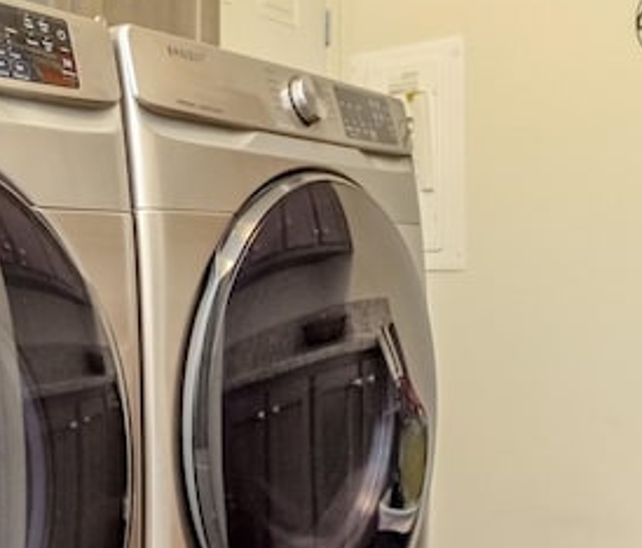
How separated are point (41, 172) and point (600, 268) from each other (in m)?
1.76

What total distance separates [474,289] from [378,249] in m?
1.36

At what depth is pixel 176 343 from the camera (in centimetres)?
83

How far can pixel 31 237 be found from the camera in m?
0.73

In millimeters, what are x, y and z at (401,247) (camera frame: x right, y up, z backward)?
(115, 38, -1183)

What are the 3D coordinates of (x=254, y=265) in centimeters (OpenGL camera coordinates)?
(-7, 1, -91)

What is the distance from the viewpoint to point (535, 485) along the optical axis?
232 centimetres

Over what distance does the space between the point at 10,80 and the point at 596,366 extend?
183 cm

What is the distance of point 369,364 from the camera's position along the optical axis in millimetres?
1099

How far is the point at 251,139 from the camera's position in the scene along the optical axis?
0.96 meters

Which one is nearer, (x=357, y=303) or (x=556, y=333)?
(x=357, y=303)

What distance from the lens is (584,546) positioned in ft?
7.33

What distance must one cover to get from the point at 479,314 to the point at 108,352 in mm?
1772

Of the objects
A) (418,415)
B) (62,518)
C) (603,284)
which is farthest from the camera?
(603,284)

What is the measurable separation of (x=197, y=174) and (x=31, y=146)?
181mm

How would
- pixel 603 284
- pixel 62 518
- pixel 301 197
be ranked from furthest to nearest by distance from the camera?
pixel 603 284, pixel 301 197, pixel 62 518

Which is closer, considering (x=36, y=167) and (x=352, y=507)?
(x=36, y=167)

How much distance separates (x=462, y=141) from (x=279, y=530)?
1712mm

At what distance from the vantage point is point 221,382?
33.7 inches

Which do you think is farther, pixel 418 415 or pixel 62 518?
pixel 418 415

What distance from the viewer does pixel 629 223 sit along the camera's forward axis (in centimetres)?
216

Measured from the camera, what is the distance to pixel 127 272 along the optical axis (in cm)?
80

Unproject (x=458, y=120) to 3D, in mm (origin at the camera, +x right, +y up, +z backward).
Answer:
(404, 450, -2447)
